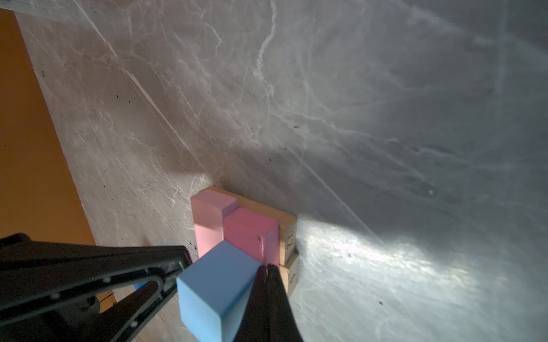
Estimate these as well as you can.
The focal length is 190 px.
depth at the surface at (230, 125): 0.129 meters
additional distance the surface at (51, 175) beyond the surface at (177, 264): 0.332 meters
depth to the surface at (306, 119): 0.099 meters
